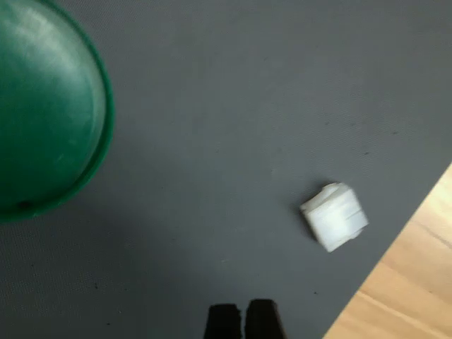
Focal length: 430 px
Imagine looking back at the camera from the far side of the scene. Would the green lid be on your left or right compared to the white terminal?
Right.
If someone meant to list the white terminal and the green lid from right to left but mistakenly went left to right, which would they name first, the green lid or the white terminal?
The green lid.
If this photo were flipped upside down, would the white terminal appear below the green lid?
No.
